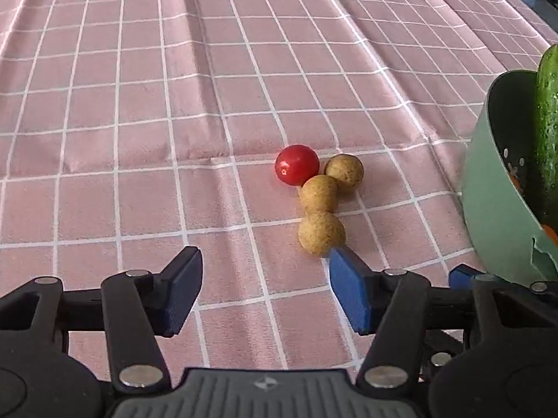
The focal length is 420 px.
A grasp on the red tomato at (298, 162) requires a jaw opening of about 2.8 centimeters.
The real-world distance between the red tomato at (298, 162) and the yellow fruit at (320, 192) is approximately 2.5 centimeters.
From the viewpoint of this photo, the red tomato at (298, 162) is 25.9 centimeters away.
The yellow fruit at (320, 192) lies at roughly 24.7 centimeters from the camera.
